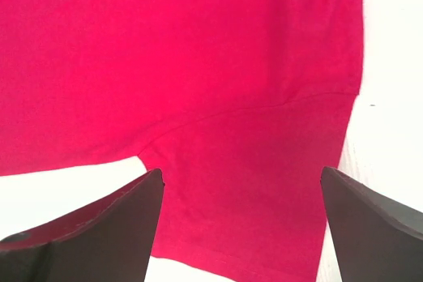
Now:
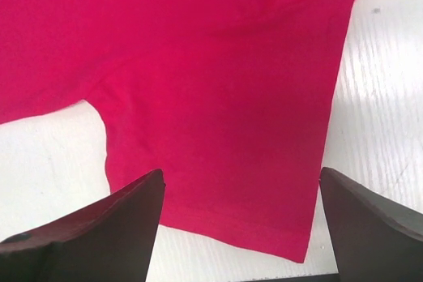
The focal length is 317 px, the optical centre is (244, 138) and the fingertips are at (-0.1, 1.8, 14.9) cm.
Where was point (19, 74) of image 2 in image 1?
[82, 129]
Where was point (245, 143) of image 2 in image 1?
[264, 200]
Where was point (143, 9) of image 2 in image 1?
[192, 89]
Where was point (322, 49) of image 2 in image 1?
[330, 132]
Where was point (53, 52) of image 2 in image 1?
[113, 115]
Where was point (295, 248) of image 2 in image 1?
out of view
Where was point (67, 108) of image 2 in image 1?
[121, 161]
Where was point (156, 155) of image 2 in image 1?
[190, 205]
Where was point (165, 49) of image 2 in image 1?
[206, 121]
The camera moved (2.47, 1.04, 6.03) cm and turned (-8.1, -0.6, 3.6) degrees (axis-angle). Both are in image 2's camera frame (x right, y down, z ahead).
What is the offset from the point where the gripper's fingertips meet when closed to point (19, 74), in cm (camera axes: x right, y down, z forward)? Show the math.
Match in image 1: (82, 129)
Lens distortion: small
With the camera's turn undone = (82, 129) rotated by (8.1, 0.6, -3.6) degrees = (83, 94)
Parallax in x = 83 - 19 = 64 px
Pixels from centre = 83 - 244 = -161 px
Depth = (focal length * move right - pixels from centre * move ahead) / parallax = (317 * 2.47 - (-161) * 6.03) / 64 = (782.99 - (-970.83)) / 64 = 1753.82 / 64 = 27.4 cm
Right of the camera: about -19.7 cm
Down from the camera: about -5.6 cm
Offset = (right, down, depth) - fingertips = (-19.7, -5.6, 27.4) - (-0.1, 1.8, 14.9) = (-19.6, -7.4, 12.5) cm
Between the fingers? no
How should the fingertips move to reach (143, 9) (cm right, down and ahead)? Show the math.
Match in image 1: (192, 89)
Lens distortion: small
With the camera's turn undone = (192, 89) rotated by (8.1, 0.6, -3.6) degrees = (189, 45)
Parallax in x = 189 - 143 = 46 px
Pixels from centre = 189 - 244 = -55 px
Depth = (focal length * move right - pixels from centre * move ahead) / parallax = (317 * 2.47 - (-55) * 6.03) / 46 = (782.99 - (-331.65)) / 46 = 1114.64 / 46 = 24.2 cm
Right of the camera = (x - centre x) * depth / focal length = (143 - 244) * 24.2 / 317 = -7.7 cm
Down from the camera = (y - centre y) * depth / focal length = (9 - 138) * 24.2 / 317 = -9.8 cm
Offset = (right, down, depth) - fingertips = (-7.7, -9.8, 24.2) - (-0.1, 1.8, 14.9) = (-7.6, -11.6, 9.3) cm
Between the fingers? no
